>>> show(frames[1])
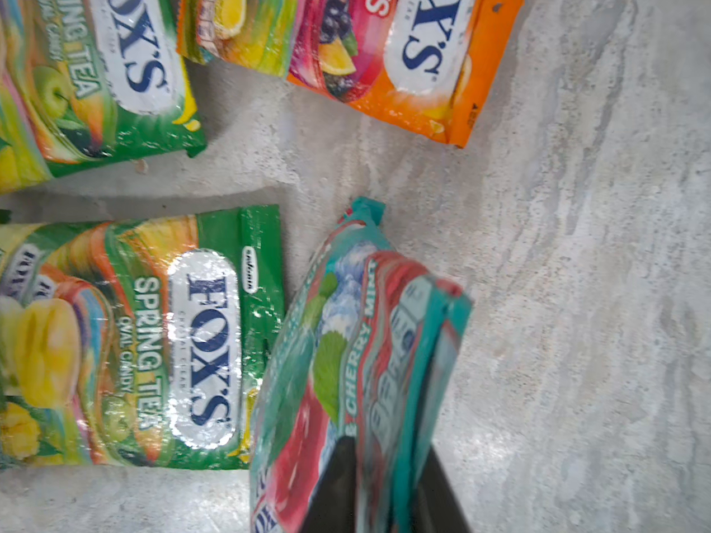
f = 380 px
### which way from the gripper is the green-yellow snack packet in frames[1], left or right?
Left.

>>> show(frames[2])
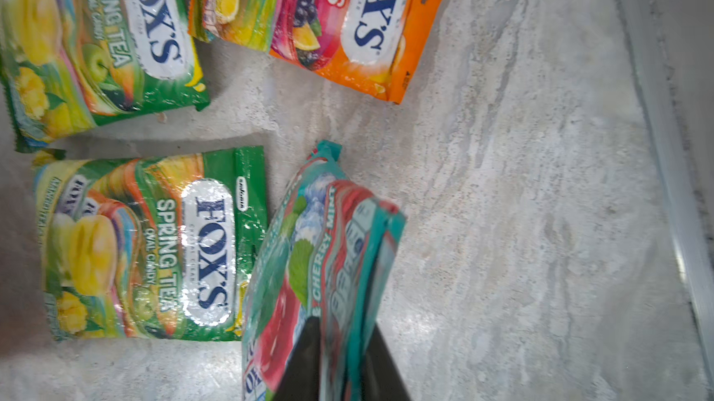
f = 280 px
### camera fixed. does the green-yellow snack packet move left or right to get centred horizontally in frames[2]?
Right.

